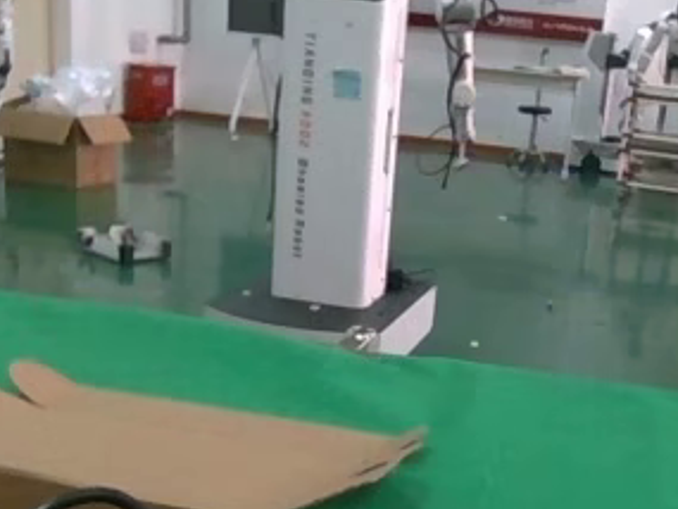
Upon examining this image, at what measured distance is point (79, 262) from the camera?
403.0 cm

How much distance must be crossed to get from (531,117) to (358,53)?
14.281ft

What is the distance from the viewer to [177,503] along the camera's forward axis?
44.6 centimetres

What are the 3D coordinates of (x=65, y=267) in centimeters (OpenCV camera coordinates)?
(-109.0, 6.2, 397.9)

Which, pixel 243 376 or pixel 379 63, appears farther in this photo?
pixel 379 63

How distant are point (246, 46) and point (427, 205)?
2673mm

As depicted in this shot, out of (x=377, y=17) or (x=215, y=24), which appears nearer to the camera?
(x=377, y=17)

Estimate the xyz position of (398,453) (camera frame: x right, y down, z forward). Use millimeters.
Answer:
(36, 119, 554)

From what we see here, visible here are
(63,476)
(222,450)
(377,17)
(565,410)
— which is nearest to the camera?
(63,476)

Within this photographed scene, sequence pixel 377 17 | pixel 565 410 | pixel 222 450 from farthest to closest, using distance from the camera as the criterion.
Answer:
pixel 377 17, pixel 565 410, pixel 222 450

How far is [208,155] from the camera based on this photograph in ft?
21.892

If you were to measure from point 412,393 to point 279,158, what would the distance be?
76.75 inches

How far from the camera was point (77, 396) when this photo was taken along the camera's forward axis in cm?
68.7

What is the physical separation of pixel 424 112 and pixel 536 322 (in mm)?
3208

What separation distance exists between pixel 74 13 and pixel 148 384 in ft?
21.363

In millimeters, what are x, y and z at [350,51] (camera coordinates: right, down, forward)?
(38, -524, 2492)

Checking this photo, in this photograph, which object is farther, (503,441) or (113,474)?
(503,441)

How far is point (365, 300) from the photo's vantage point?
2.643m

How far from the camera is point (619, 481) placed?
1.900ft

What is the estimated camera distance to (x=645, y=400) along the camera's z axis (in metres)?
0.716

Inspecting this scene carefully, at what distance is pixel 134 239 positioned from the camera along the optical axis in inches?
165.76

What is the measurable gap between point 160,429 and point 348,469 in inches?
5.91

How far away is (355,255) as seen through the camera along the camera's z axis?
2607 millimetres
